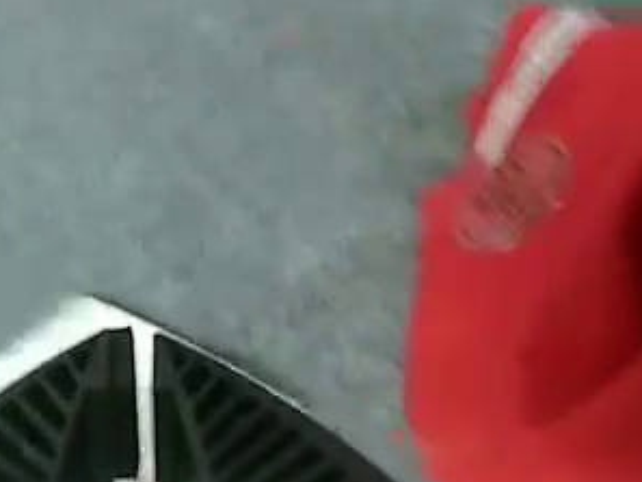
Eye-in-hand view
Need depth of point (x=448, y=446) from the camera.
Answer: Around 259 millimetres.
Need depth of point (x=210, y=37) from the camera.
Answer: Around 374 millimetres.
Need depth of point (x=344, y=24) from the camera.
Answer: Around 356 millimetres.
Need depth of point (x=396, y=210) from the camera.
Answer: Around 327 millimetres.
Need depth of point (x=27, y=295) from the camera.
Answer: Around 365 millimetres.
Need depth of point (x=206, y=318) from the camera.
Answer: Around 337 millimetres.
